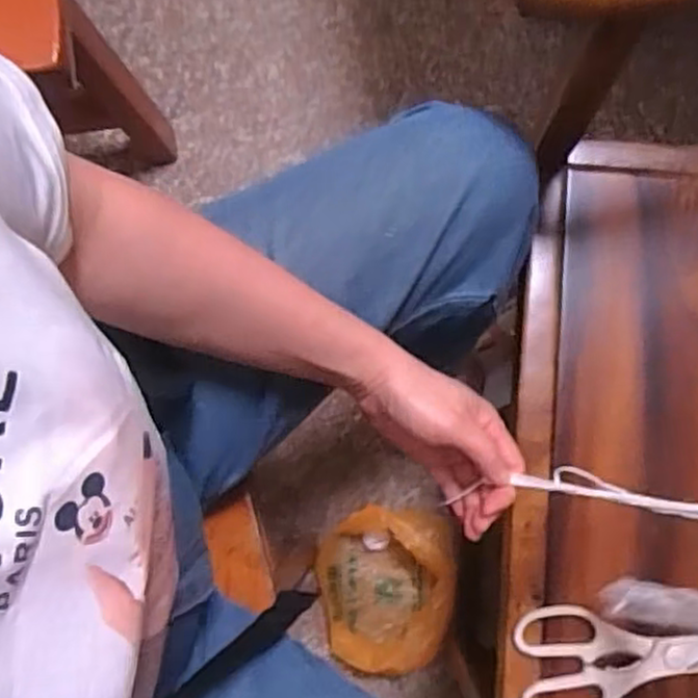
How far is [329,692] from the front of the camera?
0.552 metres

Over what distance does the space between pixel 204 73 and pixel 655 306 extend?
83.2 centimetres

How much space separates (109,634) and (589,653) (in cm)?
42.1

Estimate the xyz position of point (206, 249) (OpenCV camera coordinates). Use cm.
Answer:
(-8.2, -5.8, 43.8)

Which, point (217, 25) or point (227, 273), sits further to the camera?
point (217, 25)

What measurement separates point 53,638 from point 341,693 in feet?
1.184

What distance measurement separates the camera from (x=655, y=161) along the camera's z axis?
0.637 metres

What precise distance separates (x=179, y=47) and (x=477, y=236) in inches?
33.82

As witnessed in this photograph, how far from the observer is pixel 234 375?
0.516 meters

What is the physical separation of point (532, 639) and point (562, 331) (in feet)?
0.821

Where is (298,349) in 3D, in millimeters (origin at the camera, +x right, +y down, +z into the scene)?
(-31, 0, 467)

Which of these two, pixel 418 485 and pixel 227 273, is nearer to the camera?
pixel 227 273

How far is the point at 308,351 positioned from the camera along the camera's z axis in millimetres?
469

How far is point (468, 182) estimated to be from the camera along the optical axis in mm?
480

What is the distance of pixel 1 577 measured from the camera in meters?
0.233

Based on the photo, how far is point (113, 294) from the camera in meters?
0.419

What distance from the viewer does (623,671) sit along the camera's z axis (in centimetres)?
56.1

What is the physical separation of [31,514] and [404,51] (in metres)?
1.143

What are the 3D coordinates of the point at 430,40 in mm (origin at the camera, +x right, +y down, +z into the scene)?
(136, -513, 1224)

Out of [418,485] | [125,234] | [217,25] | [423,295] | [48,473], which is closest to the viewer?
[48,473]

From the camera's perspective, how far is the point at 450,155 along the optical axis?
1.588 feet

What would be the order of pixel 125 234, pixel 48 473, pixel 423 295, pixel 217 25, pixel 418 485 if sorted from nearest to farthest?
1. pixel 48 473
2. pixel 125 234
3. pixel 423 295
4. pixel 418 485
5. pixel 217 25

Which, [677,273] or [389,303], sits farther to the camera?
[677,273]
